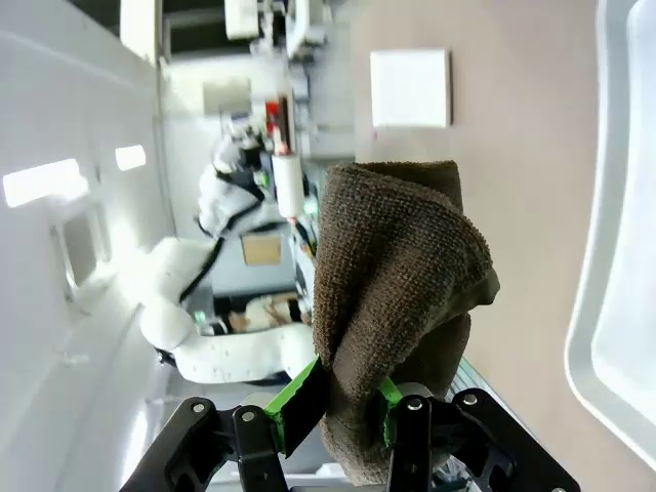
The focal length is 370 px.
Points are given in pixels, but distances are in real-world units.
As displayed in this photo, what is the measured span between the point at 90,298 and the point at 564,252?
125.88 inches

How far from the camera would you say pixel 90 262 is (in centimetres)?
271.4

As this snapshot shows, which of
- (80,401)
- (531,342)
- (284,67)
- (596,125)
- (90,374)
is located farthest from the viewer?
(284,67)

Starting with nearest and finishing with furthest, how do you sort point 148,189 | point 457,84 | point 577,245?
point 577,245
point 457,84
point 148,189

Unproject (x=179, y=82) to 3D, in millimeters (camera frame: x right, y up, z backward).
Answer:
(-2279, 2628, -5023)

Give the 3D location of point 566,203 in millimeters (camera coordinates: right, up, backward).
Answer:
(226, 48, -305)

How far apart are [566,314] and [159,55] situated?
19.895 ft

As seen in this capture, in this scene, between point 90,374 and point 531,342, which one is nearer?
point 531,342

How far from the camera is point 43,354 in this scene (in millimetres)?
1825

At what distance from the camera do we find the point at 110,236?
10.482ft

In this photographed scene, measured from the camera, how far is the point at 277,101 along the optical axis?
7.308 ft

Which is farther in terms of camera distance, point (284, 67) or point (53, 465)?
point (284, 67)

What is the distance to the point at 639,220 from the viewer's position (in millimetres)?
220

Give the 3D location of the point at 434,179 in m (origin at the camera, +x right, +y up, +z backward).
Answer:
(0.036, 0.025, -0.122)

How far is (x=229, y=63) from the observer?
16.900 feet

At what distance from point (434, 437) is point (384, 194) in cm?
7.5

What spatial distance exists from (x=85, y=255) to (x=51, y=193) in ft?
2.14

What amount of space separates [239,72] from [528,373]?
592.0 cm

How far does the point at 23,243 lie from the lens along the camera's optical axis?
1.78 metres

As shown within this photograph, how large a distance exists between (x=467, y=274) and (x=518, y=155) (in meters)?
0.32

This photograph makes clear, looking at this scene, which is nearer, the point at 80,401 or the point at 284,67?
the point at 80,401

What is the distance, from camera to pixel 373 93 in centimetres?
52.3

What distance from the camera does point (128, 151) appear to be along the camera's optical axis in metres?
3.81
